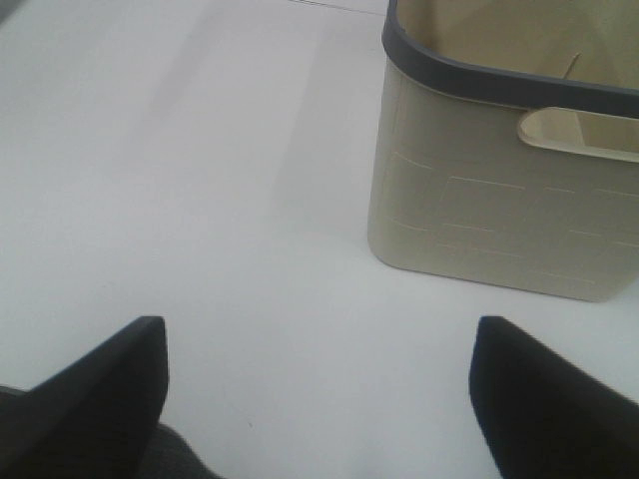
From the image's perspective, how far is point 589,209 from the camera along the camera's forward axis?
329 mm

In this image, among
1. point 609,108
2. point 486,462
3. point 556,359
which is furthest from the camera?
point 486,462

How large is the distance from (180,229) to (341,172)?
0.549 feet

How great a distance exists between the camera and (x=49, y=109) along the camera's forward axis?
534mm

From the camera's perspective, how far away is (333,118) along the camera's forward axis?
55.2 cm

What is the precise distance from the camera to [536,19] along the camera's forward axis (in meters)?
0.467

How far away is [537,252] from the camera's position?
14.89 inches

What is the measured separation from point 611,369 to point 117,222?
1.400 feet

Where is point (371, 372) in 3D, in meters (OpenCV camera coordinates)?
(0.039, 0.113, 0.377)

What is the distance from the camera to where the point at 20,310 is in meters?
0.396

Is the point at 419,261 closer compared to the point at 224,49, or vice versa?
the point at 419,261

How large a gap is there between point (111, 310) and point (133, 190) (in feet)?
0.414

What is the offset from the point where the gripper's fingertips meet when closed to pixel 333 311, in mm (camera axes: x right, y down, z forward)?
(11, 42, 287)

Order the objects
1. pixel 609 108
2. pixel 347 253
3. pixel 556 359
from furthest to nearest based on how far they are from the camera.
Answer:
pixel 347 253
pixel 609 108
pixel 556 359

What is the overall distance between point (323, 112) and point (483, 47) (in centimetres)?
17.5

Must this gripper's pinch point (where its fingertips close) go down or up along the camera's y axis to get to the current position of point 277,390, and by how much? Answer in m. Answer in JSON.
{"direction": "down", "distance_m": 0.092}

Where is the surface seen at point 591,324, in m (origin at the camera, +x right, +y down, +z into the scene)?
(0.222, 0.084, 0.412)

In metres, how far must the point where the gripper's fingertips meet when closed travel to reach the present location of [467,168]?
0.227

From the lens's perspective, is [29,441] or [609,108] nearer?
[29,441]

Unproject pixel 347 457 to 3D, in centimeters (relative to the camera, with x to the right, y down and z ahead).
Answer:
(1.9, 15.9, 33.9)

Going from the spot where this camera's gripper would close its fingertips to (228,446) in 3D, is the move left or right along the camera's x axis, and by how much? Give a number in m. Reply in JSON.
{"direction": "left", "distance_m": 0.062}

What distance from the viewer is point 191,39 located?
2.051ft

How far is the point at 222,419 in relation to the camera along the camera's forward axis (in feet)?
1.151

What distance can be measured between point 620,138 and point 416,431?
232 millimetres

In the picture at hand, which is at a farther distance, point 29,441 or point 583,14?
point 583,14

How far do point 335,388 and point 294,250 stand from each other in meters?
0.127

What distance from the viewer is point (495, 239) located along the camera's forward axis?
0.373 meters
